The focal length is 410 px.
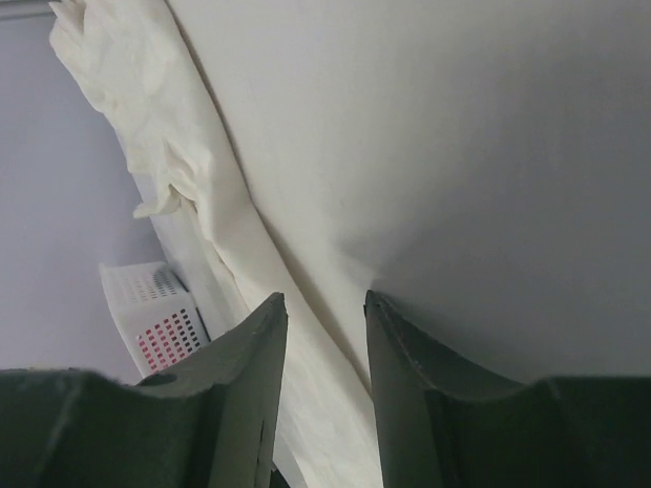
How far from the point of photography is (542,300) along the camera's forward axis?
3.33 inches

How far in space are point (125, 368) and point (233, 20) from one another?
2.725 feet

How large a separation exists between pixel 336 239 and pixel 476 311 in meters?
0.061

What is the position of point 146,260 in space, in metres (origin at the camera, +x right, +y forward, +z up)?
(-0.346, 0.793, -0.032)

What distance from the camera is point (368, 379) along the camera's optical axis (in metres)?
0.177

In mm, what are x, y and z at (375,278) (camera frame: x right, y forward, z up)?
(17, 139, -12)

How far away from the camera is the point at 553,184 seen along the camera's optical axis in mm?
73

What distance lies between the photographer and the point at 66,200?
0.708 metres

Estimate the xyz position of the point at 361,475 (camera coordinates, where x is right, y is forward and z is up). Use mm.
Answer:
(20, 226, -130)

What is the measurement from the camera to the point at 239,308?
1.093 ft

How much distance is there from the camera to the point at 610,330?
74 mm

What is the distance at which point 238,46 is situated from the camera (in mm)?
155

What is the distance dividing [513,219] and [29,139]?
31.24 inches

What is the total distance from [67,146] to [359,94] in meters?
0.744

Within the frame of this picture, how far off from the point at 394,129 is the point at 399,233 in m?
0.030

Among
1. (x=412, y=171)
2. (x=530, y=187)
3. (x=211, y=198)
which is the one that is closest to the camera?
(x=530, y=187)

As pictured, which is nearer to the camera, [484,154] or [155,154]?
[484,154]

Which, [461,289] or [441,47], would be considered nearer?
[441,47]

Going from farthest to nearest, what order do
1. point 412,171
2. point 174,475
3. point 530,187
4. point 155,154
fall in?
point 155,154 > point 412,171 > point 530,187 > point 174,475

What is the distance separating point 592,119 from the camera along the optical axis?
0.064m

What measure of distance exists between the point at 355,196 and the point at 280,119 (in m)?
0.045

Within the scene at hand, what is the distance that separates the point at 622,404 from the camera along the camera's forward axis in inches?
1.22

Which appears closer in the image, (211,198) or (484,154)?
(484,154)
